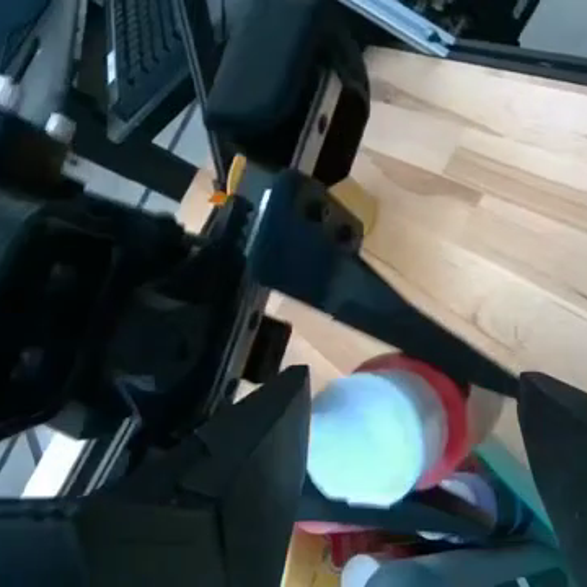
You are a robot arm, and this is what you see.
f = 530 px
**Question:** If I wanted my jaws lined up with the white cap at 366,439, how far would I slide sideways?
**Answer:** Approximately 0.010 meters left.

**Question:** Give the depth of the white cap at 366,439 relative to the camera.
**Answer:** 0.107 meters from the camera.

